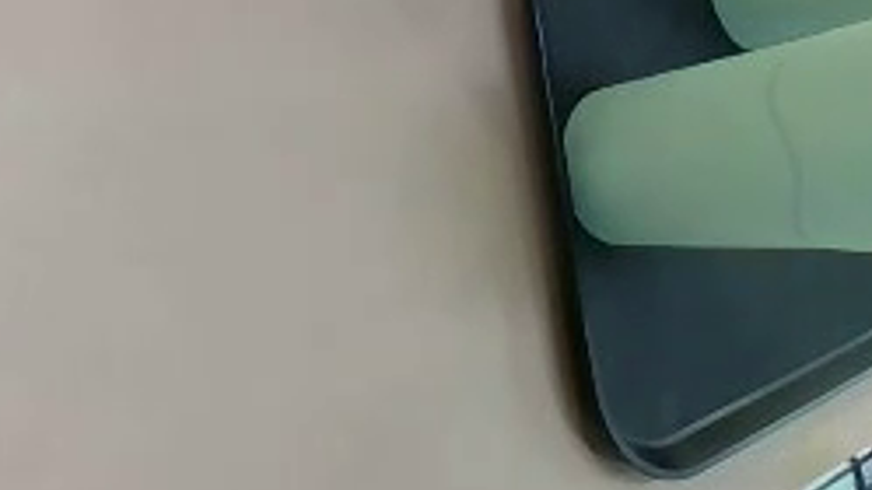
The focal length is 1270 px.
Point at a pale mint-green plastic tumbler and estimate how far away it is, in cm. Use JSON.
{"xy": [852, 134], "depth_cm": 40.9}
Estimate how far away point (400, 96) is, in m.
0.451
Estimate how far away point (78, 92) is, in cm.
35.5
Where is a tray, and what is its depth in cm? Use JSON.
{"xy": [705, 344], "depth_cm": 56.9}
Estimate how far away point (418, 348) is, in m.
0.444
